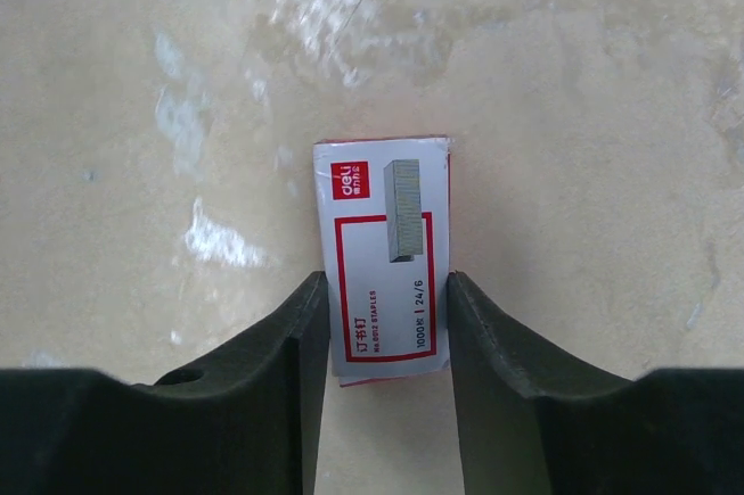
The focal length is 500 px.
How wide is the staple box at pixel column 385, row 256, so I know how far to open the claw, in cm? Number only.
3.5
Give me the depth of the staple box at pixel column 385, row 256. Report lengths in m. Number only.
0.137
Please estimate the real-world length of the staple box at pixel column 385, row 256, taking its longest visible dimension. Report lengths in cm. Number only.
6.7
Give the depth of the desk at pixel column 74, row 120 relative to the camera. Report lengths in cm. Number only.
13.9
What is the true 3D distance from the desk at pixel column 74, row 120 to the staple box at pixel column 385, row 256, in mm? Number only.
96
